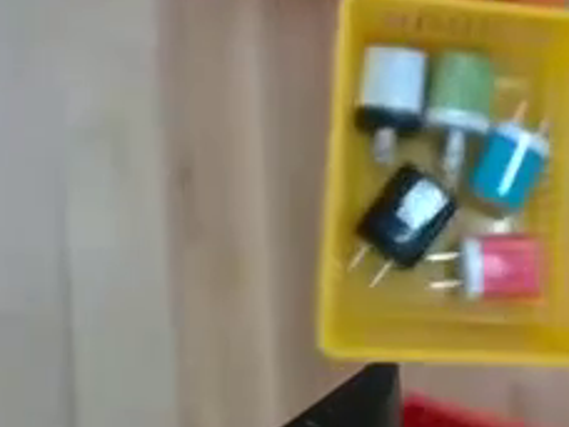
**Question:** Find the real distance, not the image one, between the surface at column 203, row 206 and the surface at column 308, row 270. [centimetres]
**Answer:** ~5.6 cm.

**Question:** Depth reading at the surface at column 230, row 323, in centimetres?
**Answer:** ~38.5 cm.

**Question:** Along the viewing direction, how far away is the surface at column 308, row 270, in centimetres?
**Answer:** ~38.6 cm.

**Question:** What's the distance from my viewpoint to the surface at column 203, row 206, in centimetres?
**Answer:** ~39.1 cm.

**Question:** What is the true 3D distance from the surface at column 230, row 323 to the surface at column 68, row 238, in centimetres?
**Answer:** ~8.0 cm.

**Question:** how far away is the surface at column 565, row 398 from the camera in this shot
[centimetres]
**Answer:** ~37.5 cm.

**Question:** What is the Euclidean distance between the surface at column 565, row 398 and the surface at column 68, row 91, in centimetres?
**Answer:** ~27.2 cm.

